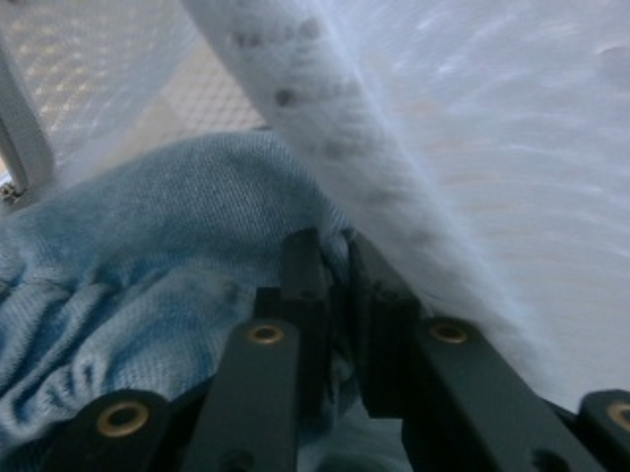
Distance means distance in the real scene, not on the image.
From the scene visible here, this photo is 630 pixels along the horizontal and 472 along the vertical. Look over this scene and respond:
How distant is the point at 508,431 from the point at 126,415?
0.05m

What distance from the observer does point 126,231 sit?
11.4cm

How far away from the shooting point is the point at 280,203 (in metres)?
0.10

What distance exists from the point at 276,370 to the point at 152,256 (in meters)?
0.07

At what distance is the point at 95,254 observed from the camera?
113 mm

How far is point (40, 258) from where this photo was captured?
111mm

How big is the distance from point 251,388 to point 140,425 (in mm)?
14

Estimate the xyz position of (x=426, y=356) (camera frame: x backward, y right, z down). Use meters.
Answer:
(-0.064, 0.016, 0.018)

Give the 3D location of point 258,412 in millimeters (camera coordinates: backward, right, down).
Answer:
(-52, -7, 21)

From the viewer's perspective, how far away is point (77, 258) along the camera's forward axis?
11.3 cm

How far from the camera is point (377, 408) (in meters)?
0.08

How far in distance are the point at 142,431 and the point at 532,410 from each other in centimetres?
4.7

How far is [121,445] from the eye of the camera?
4.7 centimetres

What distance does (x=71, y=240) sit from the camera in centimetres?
11.4

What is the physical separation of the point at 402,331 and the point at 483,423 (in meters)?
0.02

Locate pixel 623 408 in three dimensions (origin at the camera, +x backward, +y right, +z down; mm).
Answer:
(-57, 39, 22)

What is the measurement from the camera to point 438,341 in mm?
67
